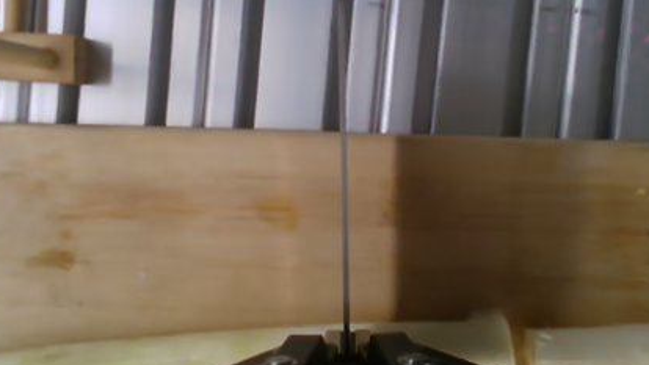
1. From the camera, how far is point [342, 221] (meters)?
Close to 0.299m.
2. From the camera, how far is point [560, 72] (meters)?
Close to 0.304m.
3. From the camera, how far is point [112, 193] (meters)?
Close to 0.309m.
4. From the camera, how far is point [33, 282] (meters)?
Close to 0.315m.
